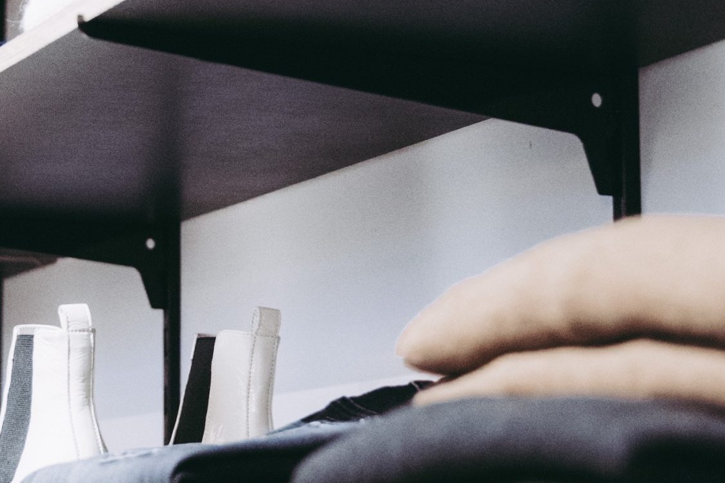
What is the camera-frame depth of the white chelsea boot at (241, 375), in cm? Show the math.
Opposite edges: (258, 307), (248, 437)
Physical span across the line of sight ≈ 9.2 cm
Span in pixels = √((258 - 248)² + (437 - 307)²) = 130 px
Focal length ≈ 1640 px
Distance from the camera = focal length × physical span / span in pixels = 1640 × 9.2 / 130 = 116.1 cm
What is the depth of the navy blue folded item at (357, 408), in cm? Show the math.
Opposite edges: (281, 429), (433, 381)
Physical span across the line of sight ≈ 9.7 cm
Span in pixels = √((433 - 281)² + (429 - 381)²) = 159 px
Distance from the camera = focal length × physical span / span in pixels = 1640 × 9.7 / 159 = 100.1 cm
